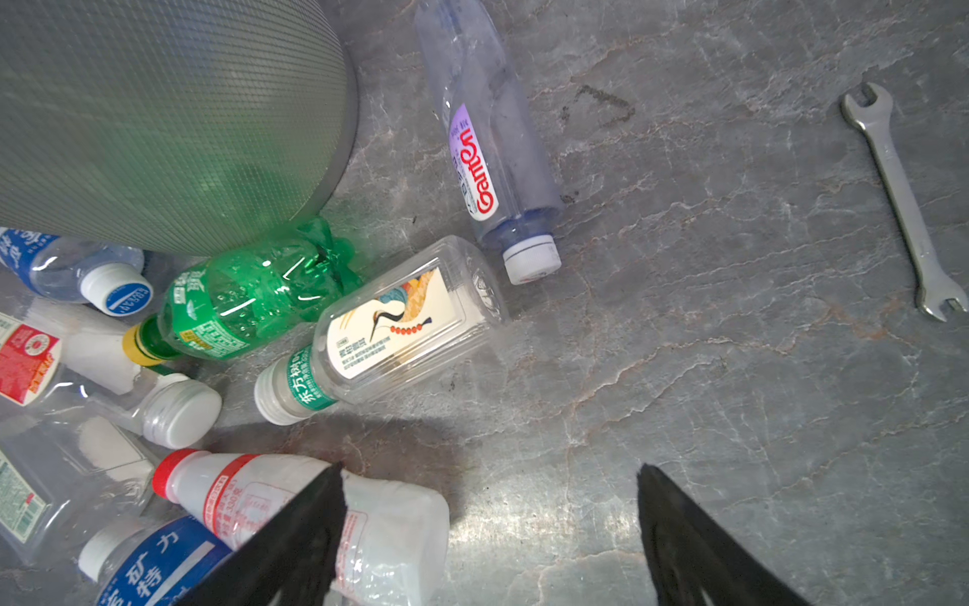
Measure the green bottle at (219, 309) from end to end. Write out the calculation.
True size ≈ 16.3 cm
Opposite edges: (124, 350), (352, 252)
Size in the image = √((352 - 124)² + (350 - 252)²) = 248 px
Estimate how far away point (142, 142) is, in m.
0.154
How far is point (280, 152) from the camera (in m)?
0.210
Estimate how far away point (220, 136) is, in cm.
17.8
